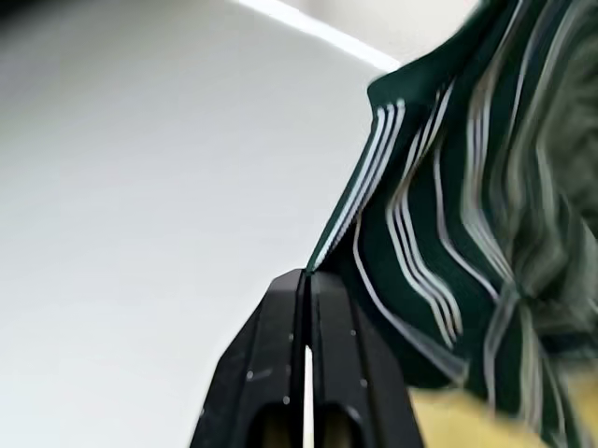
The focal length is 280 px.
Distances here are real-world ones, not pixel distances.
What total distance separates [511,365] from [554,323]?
58 millimetres

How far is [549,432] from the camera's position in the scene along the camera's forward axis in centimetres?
19.0

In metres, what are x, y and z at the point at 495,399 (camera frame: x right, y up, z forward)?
(0.137, -0.112, 0.201)

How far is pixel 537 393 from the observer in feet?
0.672

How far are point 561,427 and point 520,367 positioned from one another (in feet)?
0.141

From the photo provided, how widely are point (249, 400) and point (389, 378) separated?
2.7 centimetres

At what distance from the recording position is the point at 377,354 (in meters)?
0.061

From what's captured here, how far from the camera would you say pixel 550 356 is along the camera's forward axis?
0.718 feet

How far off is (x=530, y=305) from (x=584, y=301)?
4.7cm

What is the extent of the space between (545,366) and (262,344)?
0.839 ft

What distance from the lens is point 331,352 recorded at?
0.199ft

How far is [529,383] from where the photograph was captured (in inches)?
8.18

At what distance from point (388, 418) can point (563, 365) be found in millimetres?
254

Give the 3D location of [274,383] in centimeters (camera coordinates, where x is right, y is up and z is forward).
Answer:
(-0.6, -2.8, 5.6)

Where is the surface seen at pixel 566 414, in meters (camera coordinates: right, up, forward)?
(0.184, -0.120, 0.193)

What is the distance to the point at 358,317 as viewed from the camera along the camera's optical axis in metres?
0.069

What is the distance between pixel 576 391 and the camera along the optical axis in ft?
0.659

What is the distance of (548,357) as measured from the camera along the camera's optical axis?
0.218 meters
